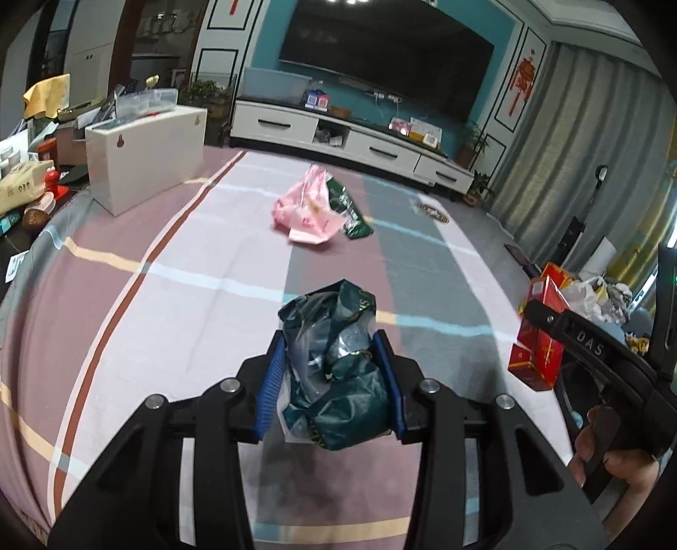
Which is the closer of the two, the spot at 397,204 or the pink bag @ 307,212? Reply in plain English.
Answer: It looks like the pink bag @ 307,212 is nearer.
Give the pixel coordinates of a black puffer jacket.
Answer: There isn't a black puffer jacket in this view.
How far do you reckon the crumpled dark green wrapper @ 334,364 is from the spot at 305,375 in centimeters? Reply in plain English.
Answer: About 1.3 cm, straight-line.
Find the distance between the spot at 500,309 and the spot at 309,59. Measure in centimeters. Reply in plain English.
Answer: It comes to 206.0 cm.
